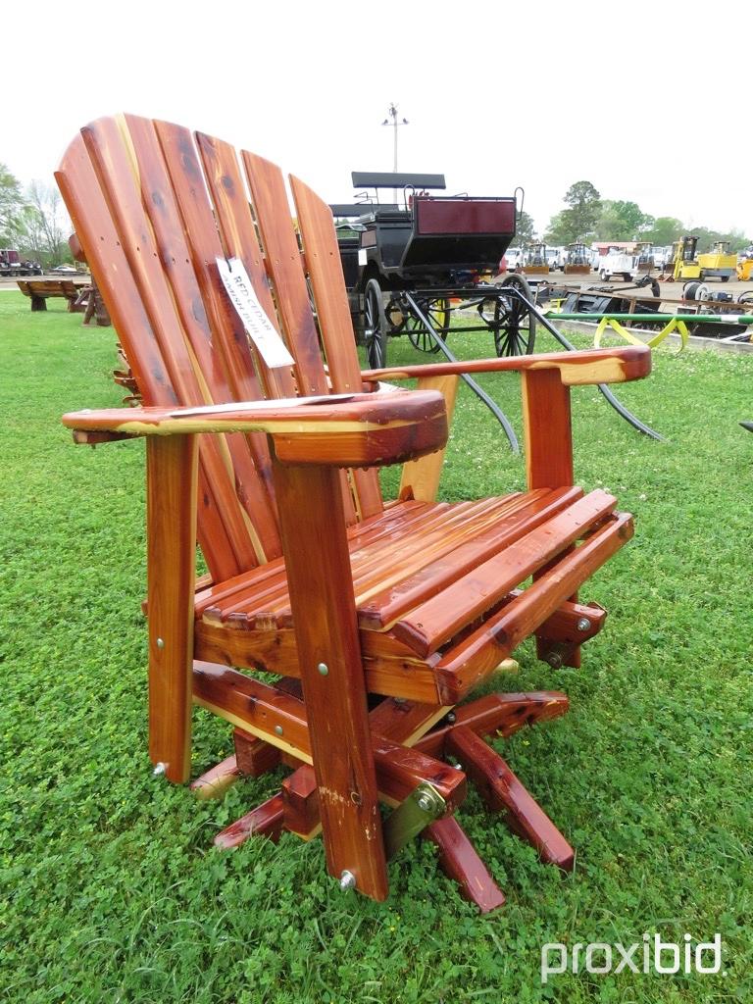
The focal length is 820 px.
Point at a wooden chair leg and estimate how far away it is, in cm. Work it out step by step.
Position in the image: (330, 672)
Edges: (303, 467), (367, 894)
Span in the image = √((367 − 303)² + (894 − 467)²) = 432 px
Physical span ≈ 59.5 cm
Depth = focal length × physical span / span in the image = 820 × 59.5 / 432 = 112.9 cm
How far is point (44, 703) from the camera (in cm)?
173.5
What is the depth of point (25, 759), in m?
1.583
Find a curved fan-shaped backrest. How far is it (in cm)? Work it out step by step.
Position in the image: (193, 317)
Edges: (144, 120), (277, 553)
Span in the image = √((277 − 144)² + (553 − 120)²) = 453 px
Physical span ≈ 86.8 cm
Depth = focal length × physical span / span in the image = 820 × 86.8 / 453 = 157.1 cm
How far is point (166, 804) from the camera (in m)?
1.473
